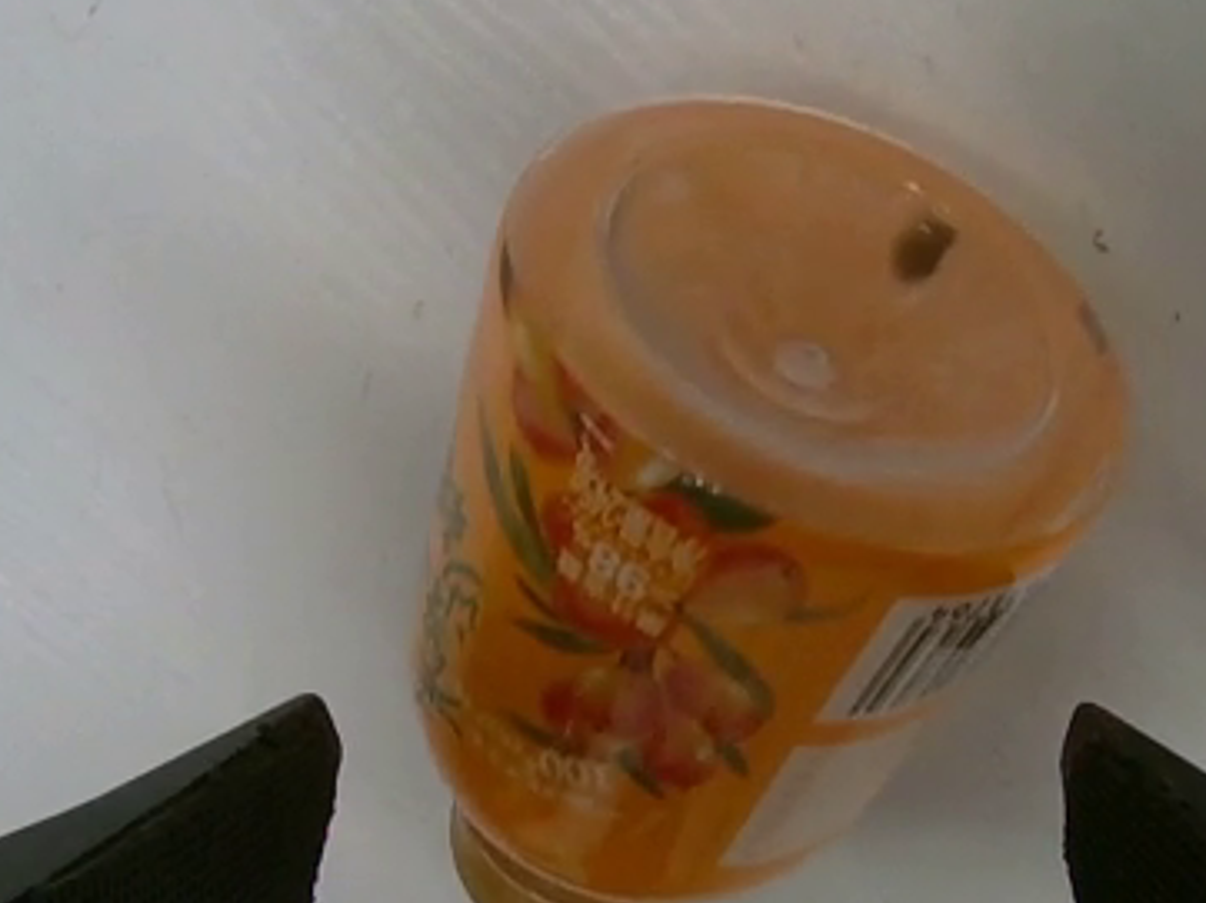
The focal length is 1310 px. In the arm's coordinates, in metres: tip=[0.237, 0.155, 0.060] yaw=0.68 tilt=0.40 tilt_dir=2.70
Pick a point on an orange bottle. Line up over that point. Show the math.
Orange bottle: pixel (751, 491)
Going straight down, the gripper lands at: (695, 724)
Offset right in the picture ≈ 0.011 m
Offset up in the picture ≈ 0.042 m
Picture right, in the arm's axes = (cos(yaw), sin(yaw)) = (cos(0.68), sin(0.68)) = (0.778, 0.629)
Picture up, in the arm's axes = (-sin(yaw), cos(yaw)) = (-0.629, 0.778)
Move = offset right × picture right + offset up × picture up = 0.011 × (0.778, 0.629) + 0.042 × (-0.629, 0.778) = (-0.018, 0.040) m
Goal = tip + move = (0.237, 0.155) + (-0.018, 0.040) = (0.219, 0.195) m
Distance to move = √((-0.018)² + 0.040²) = 0.044 m
Already lined up (within 0.02 m)? 0.044 ≥ 0.02, so no
